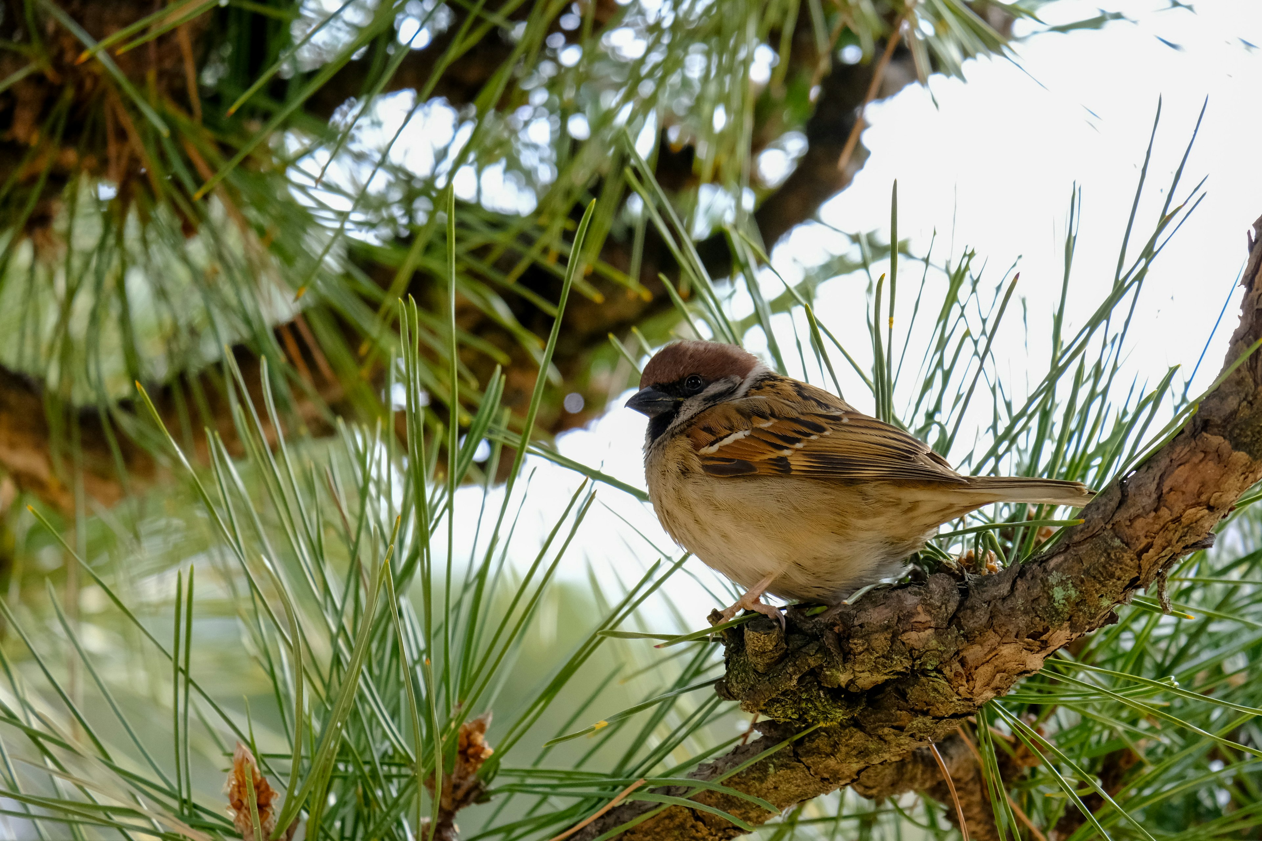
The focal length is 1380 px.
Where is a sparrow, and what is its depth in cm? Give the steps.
Position in the image: (796, 478)
Edges: (626, 402), (1084, 505)
Size in the image = sqrt((1084 - 626)^2 + (505 - 402)^2) = 469 px
True size ≈ 13.0 cm
Depth = focal length * true size / size in the image = 1380 * 13.0 / 469 = 38.3 cm
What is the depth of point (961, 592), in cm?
29.2
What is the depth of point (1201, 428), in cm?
26.2
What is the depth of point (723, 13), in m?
0.41
